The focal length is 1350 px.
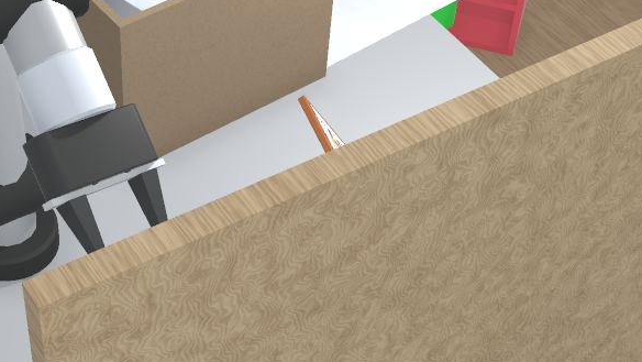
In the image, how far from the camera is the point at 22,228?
4.653ft

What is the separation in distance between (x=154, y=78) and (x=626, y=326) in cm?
59.8

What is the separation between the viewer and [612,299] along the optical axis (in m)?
1.12

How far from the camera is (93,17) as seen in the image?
4.739ft

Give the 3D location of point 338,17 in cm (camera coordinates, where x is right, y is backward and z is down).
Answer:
(2.3, -178.7, -21.8)

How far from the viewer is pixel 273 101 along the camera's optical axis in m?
1.66

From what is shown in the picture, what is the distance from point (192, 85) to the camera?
1.54 metres

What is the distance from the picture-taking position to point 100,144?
3.568ft

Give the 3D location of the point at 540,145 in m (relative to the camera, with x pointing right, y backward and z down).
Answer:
(0.143, -0.883, -0.023)

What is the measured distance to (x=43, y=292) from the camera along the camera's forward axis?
0.70 metres

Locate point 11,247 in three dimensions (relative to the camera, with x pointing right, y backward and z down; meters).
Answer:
(-0.329, -1.426, 0.070)

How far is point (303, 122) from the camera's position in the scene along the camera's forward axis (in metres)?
1.64

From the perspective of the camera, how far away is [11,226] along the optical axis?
55.37 inches
